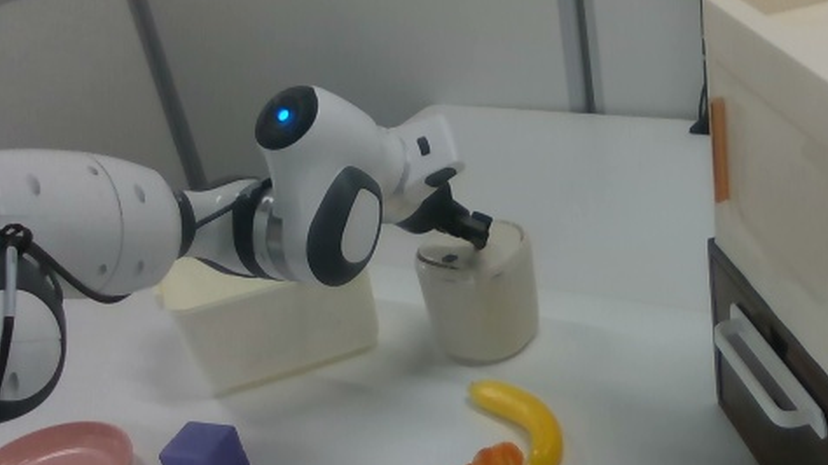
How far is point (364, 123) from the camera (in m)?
1.009
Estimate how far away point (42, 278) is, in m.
0.681
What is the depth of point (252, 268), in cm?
102.2
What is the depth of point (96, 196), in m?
0.755
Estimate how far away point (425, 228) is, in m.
1.145
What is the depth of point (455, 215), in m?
1.160
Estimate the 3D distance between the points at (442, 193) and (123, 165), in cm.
39.8
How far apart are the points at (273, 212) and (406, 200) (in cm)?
14.8
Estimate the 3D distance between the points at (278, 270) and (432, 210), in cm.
19.4
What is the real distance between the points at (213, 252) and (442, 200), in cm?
24.8
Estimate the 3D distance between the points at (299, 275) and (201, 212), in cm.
10.8
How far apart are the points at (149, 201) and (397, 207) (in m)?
0.325
